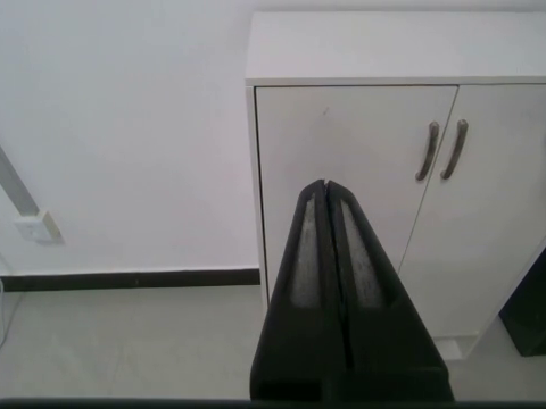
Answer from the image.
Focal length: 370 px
Of the pair the cabinet @ (445, 46) and the floor @ (104, 341), the one farther out is the floor.
From where the picture was taken, point (469, 39) is about 0.528 m away.
The camera is separated from point (87, 268) by 1.109 m.
